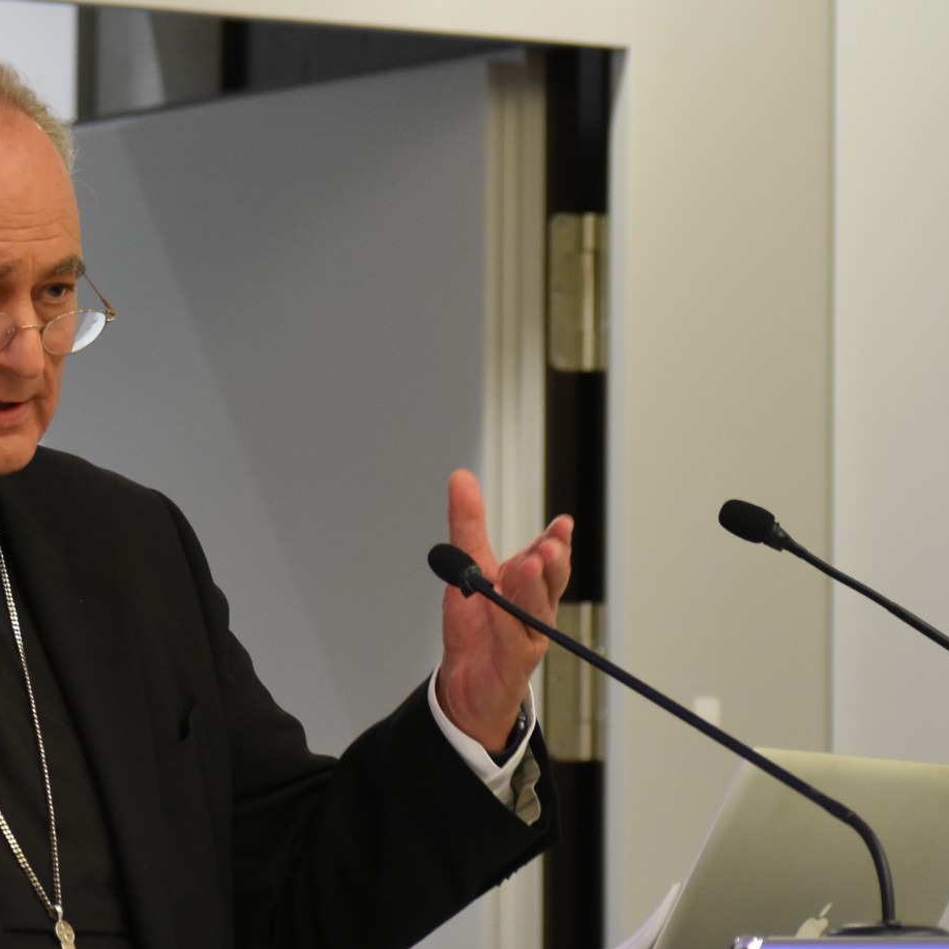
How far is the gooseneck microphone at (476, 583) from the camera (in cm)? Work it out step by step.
Edge pixels: (456, 546), (893, 937)
Physical size parallel to the image plane ≈ 27.8 cm
Size in the image = √((893 − 456)² + (937 − 546)²) = 586 px
Focal length ≈ 8390 px
Distance from the camera = focal length × physical size / size in the image = 8390 × 27.8 / 586 = 398.0 cm
